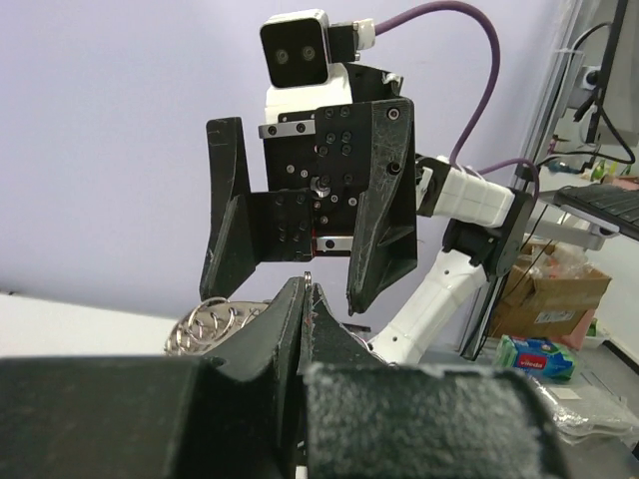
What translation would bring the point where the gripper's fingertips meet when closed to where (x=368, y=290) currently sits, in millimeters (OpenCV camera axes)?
(31, 6, 47)

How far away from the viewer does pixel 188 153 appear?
733mm

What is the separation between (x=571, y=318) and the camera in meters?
1.01

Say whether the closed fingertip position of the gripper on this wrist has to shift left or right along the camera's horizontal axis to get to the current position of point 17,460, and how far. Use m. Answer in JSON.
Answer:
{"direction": "left", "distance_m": 0.017}

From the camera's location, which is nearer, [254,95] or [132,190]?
[254,95]

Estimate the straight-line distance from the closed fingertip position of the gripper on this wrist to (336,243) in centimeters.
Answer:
11.2

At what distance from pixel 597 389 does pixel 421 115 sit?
1.920 ft

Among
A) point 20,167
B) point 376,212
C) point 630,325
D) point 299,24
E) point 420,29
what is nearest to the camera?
point 376,212

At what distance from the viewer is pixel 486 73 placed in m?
0.67

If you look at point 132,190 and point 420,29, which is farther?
point 132,190

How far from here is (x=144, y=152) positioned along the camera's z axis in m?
0.73

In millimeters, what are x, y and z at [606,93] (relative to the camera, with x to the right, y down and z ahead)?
(375, -196, 503)

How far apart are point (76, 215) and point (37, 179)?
0.10 metres

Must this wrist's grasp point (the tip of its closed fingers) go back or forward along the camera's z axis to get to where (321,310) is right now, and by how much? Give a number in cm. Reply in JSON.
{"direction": "back", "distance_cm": 3.9}

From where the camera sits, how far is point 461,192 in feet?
1.44

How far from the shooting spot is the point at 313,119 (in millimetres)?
251

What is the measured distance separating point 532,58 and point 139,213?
76.9 centimetres

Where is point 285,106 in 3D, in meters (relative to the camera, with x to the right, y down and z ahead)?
(-0.021, -0.091, 0.259)

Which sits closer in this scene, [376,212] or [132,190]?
[376,212]

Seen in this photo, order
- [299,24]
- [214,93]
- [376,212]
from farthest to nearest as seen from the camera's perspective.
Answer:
[214,93] > [299,24] > [376,212]

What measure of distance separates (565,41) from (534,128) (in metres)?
0.14

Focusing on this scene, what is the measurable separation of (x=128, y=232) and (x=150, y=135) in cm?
20.4

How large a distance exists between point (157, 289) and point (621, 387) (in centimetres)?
250.3

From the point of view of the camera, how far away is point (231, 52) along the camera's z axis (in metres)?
0.67

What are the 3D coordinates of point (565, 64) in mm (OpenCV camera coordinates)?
(399, -289, 624)

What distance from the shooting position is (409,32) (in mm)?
647

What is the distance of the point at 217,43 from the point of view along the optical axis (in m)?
0.66
